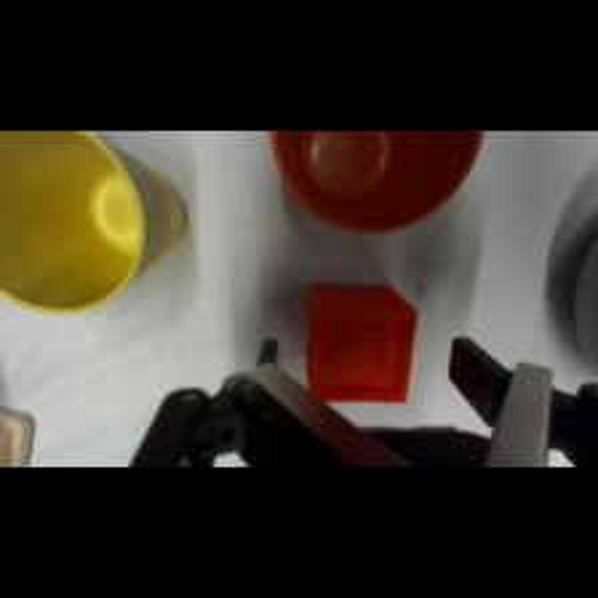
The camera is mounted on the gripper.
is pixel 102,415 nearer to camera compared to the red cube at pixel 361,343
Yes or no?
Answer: no
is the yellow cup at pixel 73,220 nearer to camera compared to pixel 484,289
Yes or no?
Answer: yes
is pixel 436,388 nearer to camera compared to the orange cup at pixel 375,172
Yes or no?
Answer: no
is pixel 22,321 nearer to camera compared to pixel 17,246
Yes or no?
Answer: no
